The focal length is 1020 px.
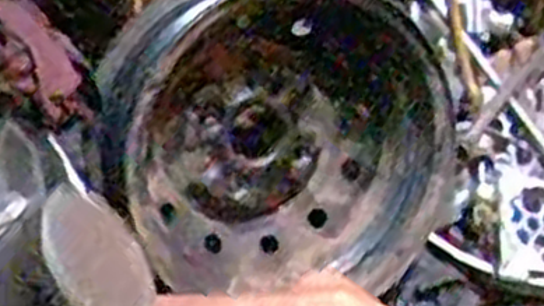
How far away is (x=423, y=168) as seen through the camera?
1113 mm

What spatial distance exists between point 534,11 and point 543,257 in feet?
1.12

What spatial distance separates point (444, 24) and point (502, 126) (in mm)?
141

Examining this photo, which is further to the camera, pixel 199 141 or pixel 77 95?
pixel 199 141

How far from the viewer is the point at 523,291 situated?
3.634 feet

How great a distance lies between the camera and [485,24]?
1.28 m

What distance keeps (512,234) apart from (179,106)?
390mm

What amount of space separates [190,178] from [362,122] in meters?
0.19

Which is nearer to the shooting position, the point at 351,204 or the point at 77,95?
the point at 77,95

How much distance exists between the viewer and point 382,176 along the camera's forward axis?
111.7 centimetres

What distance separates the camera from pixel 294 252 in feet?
3.69

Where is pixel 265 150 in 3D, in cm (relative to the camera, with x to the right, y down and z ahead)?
(-0.7, -0.3, 110.2)

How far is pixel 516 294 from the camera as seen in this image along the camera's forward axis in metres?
1.11

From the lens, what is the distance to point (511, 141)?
3.920ft

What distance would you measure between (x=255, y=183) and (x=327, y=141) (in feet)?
0.30

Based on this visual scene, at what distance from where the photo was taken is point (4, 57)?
892 mm

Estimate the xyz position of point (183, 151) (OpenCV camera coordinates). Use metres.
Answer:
(-0.091, -0.002, 1.089)

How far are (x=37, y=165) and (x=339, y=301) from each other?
0.72 m

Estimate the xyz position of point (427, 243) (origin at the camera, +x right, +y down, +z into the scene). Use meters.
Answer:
(0.172, 0.101, 1.129)

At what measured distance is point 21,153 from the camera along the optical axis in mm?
945
